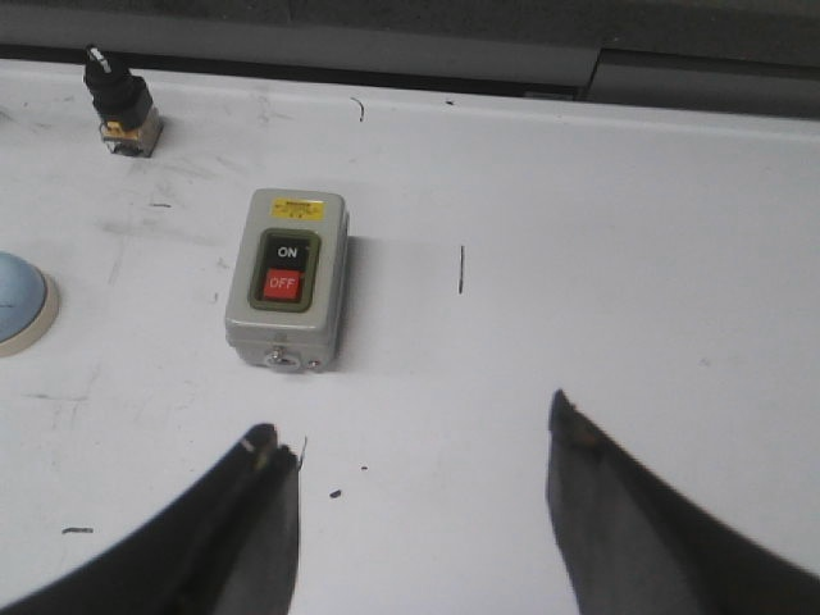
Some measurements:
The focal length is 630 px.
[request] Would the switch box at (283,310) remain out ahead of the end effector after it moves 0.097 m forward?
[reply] Yes
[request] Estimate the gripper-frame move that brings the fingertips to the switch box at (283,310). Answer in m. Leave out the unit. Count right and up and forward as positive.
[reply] [-0.069, -0.054, 0.208]
